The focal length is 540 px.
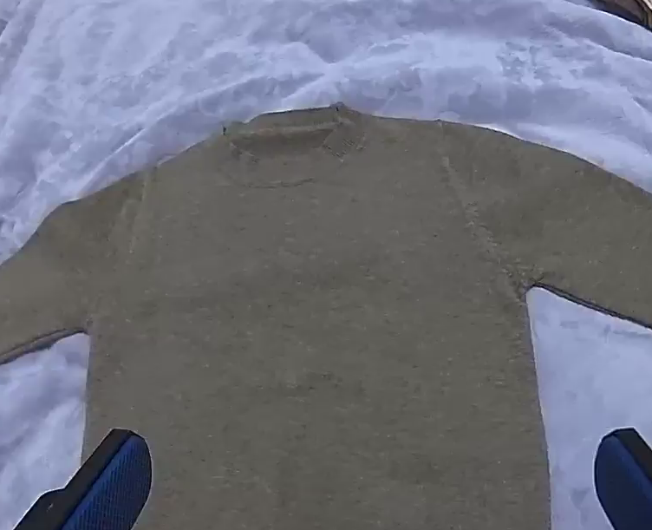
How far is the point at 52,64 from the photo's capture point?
0.689 metres

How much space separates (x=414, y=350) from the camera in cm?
43.5

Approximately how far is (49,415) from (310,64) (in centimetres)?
47.8

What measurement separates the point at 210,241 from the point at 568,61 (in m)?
0.455

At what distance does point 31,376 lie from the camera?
1.551 feet

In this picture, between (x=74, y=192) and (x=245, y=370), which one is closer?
(x=245, y=370)

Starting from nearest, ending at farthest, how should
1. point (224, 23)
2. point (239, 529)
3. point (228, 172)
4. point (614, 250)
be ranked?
1. point (239, 529)
2. point (614, 250)
3. point (228, 172)
4. point (224, 23)

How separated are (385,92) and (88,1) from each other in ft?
1.895

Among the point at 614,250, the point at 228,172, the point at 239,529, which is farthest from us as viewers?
the point at 228,172

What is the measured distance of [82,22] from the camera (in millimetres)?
730

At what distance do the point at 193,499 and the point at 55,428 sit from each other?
16.4cm

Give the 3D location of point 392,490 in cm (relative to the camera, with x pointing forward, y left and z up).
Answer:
(37.9, -4.8, -17.1)

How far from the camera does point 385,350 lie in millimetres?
439

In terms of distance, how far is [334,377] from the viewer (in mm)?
434

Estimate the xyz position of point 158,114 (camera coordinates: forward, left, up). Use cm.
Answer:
(59.4, 20.0, 17.7)

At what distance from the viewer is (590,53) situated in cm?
55.1

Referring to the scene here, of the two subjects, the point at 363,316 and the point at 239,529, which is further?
the point at 363,316

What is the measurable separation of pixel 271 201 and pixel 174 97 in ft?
0.712

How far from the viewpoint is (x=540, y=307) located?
1.428ft

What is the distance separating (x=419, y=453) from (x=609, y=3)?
1.987ft

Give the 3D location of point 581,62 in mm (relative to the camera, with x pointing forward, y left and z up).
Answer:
(548, -297, 244)

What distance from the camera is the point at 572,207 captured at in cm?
46.5
